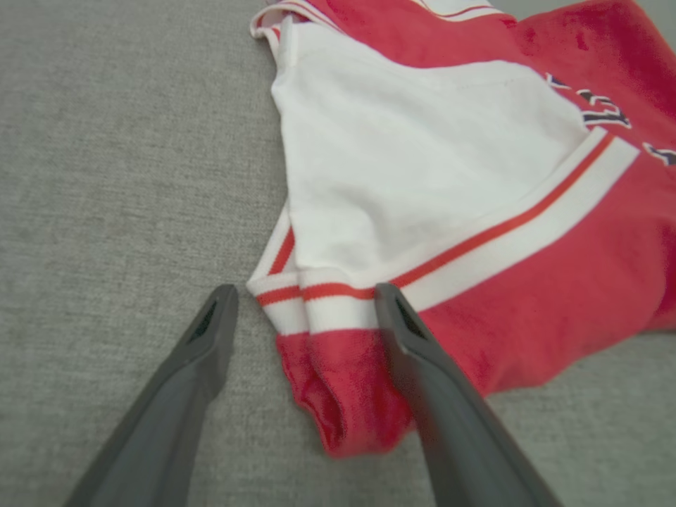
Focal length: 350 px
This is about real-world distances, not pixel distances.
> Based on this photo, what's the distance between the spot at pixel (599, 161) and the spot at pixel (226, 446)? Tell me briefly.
Best guess: 16.6 cm.
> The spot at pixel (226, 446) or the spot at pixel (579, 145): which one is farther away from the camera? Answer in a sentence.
I think the spot at pixel (579, 145).
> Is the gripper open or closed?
The gripper is open.
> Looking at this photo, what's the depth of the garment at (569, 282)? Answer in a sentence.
I'd say 11.4 cm.
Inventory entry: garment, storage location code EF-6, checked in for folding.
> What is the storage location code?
EF-6
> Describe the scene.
A red and white garment with striped trim lies folded on a grey, fabric-like surface. Two dark gripper fingers reach in from the bottom of the view, with one of them over a corner of the garment. Part of some dark lettering with a white outline shows on the red fabric.
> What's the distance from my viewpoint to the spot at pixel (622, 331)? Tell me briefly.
Close to 11.4 cm.
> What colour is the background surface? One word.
Grey
